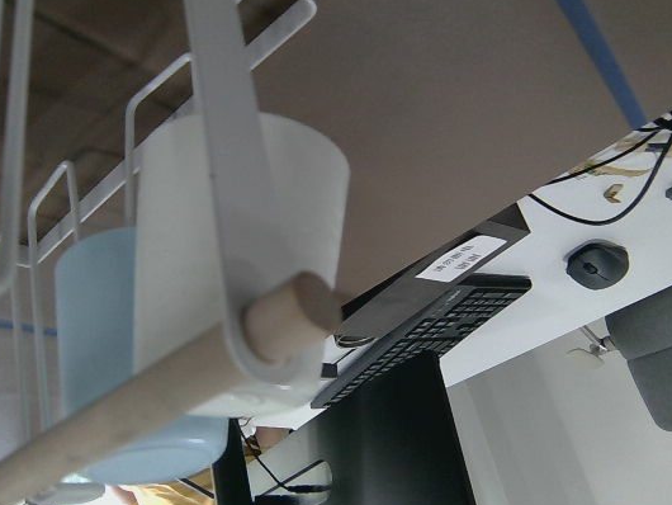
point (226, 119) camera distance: 140 mm
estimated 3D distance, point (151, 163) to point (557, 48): 239 mm
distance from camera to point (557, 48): 319 mm
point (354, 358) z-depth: 762 mm
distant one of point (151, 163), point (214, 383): Point (151, 163)
